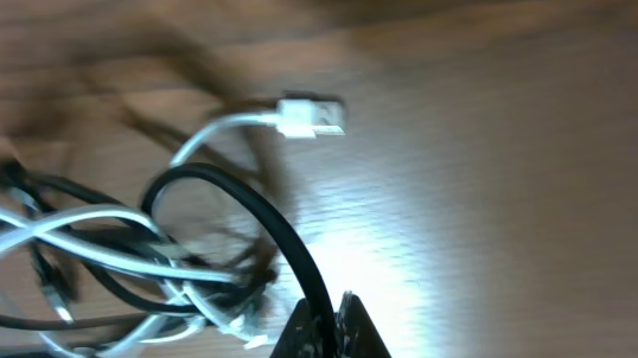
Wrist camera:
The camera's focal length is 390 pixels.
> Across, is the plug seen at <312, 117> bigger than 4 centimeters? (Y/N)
N
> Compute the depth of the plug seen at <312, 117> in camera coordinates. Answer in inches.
6.6 inches
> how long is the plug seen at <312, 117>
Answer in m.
0.028 meters
